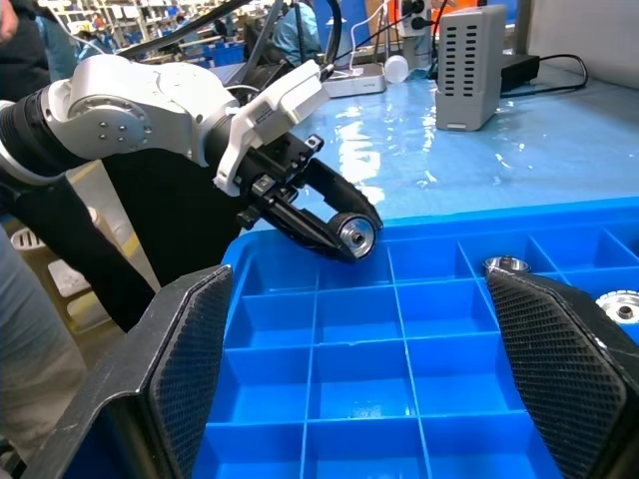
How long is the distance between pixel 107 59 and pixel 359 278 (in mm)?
244

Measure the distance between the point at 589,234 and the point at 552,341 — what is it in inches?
10.59

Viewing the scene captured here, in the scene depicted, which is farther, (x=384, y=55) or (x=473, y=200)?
(x=384, y=55)

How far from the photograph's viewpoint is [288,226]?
275 mm

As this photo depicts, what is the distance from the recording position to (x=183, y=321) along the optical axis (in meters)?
0.071

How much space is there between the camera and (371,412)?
0.225 meters

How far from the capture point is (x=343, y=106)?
2.918 feet

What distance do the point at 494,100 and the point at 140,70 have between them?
0.590m

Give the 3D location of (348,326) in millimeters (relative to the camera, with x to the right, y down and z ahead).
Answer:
(25, 62, 279)

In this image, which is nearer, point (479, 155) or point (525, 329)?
point (525, 329)

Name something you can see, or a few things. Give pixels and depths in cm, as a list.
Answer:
- grey box [468,65]: 59.0 cm

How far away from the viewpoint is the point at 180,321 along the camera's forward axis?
0.071 meters

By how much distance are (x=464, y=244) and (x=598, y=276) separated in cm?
8.7

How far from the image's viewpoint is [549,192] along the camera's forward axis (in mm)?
428

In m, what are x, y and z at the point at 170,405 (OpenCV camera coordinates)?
(-0.023, 0.027, 0.063)

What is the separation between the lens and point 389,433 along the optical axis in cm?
19.1

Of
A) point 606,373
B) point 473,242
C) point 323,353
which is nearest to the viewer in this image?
point 606,373

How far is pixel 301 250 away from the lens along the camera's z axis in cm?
31.4
